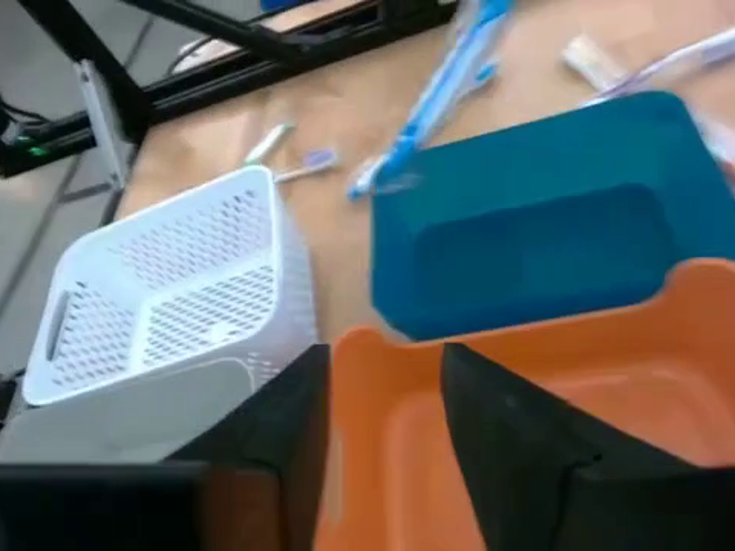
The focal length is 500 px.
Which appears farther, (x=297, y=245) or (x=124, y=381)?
(x=297, y=245)

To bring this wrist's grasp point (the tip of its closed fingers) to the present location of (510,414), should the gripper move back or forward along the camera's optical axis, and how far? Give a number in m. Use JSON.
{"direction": "back", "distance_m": 0.037}

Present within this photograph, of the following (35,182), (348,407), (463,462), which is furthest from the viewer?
(35,182)

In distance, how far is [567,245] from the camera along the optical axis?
33.5 centimetres

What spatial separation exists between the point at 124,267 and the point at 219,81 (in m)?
0.30

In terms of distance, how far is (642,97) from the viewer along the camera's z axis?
30.1 centimetres

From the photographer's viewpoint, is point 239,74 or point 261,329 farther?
point 239,74

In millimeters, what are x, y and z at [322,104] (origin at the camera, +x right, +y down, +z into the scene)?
(-49, -181, 527)

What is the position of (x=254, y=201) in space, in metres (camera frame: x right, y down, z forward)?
(-0.088, -0.058, 0.384)

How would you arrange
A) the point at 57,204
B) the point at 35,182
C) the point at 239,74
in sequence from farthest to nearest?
the point at 35,182 > the point at 57,204 > the point at 239,74

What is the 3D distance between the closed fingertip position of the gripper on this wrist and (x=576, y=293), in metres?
0.18

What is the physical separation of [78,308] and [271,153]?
0.24 metres

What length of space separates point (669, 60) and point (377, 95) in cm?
24.7

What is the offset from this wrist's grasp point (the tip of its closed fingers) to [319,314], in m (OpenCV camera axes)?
(-0.041, 0.010, 0.268)

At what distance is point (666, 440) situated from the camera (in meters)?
0.26

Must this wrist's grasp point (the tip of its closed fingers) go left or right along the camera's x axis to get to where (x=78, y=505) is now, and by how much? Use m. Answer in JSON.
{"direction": "left", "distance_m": 0.024}

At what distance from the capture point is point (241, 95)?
23.54 inches

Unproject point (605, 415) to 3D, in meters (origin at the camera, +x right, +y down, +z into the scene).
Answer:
(0.125, 0.074, 0.270)

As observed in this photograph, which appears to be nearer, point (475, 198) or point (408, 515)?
point (408, 515)

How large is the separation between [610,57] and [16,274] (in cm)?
252.9

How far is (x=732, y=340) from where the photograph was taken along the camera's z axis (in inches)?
9.09

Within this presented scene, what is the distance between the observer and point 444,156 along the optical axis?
0.34m

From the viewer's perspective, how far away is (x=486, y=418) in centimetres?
8.1

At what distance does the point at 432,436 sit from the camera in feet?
0.96

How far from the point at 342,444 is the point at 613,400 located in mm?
146

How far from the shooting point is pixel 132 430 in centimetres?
33.6

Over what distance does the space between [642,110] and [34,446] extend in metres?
0.45
